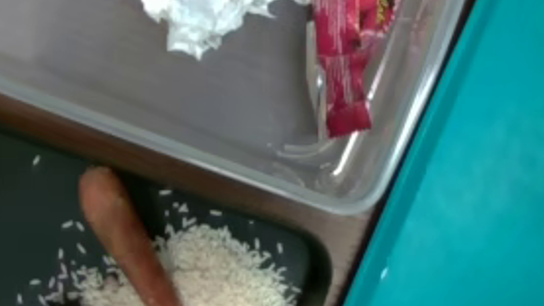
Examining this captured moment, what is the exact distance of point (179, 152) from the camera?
0.301 metres

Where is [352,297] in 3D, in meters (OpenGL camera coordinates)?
(0.049, -0.087, -0.385)

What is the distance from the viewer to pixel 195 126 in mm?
389

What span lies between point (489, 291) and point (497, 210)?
0.050 meters

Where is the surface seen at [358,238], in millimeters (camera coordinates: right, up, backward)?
(53, -52, -391)

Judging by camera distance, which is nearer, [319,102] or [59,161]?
[319,102]

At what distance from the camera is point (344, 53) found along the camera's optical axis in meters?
0.350

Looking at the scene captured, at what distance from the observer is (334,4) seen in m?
0.362

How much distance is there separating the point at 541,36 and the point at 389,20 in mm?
99

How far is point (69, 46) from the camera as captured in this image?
0.390m

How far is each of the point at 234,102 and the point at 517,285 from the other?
20.7 cm

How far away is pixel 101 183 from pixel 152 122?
0.158ft

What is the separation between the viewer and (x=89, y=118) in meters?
0.301

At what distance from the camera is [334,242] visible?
0.391 metres

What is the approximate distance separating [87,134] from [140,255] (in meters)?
0.082

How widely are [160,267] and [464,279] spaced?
0.184 meters

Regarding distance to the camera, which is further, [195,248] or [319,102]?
[195,248]

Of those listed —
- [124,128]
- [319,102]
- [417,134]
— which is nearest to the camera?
[124,128]

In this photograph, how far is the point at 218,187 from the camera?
39.0 cm

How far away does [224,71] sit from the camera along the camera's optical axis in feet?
1.270

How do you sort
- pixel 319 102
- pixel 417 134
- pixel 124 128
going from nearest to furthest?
pixel 124 128
pixel 319 102
pixel 417 134

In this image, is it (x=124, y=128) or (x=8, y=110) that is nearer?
(x=124, y=128)

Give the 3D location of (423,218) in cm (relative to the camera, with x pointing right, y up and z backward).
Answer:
(9.3, -4.0, -38.9)
